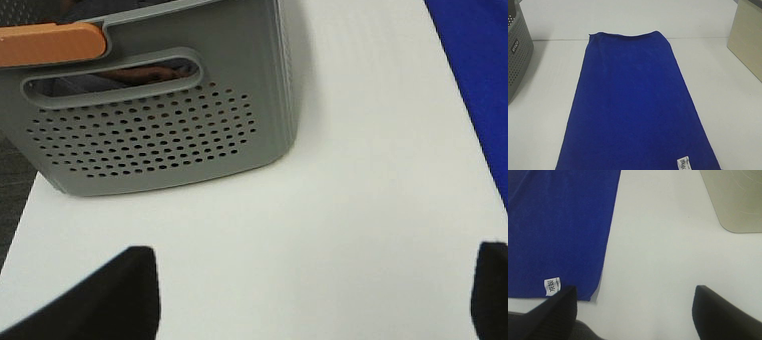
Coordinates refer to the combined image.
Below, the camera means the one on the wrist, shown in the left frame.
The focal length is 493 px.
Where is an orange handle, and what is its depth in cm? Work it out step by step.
Position in the image: (46, 43)
Opposite edges: (48, 23), (52, 63)
Size in the image = √((52 − 48)² + (63 − 23)²) = 40 px
Actual size ≈ 2.5 cm
Depth = focal length × actual size / size in the image = 493 × 2.5 / 40 = 30.8 cm
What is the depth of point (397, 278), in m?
0.382
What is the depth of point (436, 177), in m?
0.440
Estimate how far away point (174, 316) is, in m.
0.377
